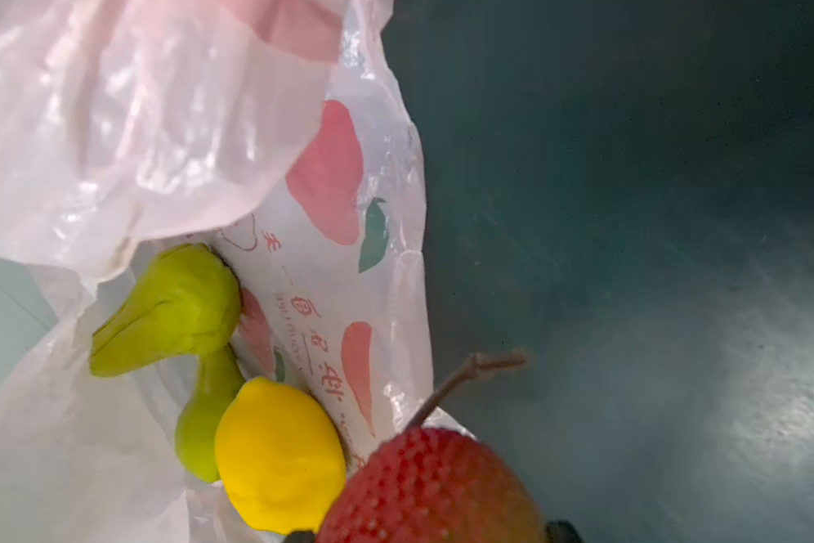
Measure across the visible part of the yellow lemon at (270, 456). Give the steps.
Actual size: about 6.8 cm
Opposite edges: (218, 466), (340, 443)
Size in pixels = sqrt((340 - 218)^2 + (466 - 443)^2) = 124 px
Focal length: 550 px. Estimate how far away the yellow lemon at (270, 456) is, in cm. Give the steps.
Distance = focal length * actual size / size in pixels = 550 * 6.8 / 124 = 30.2 cm
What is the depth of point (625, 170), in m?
0.131
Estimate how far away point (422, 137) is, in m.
0.179
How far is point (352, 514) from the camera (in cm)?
8.7
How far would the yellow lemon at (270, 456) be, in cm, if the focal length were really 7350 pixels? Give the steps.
Distance = focal length * actual size / size in pixels = 7350 * 6.8 / 124 = 403.1 cm
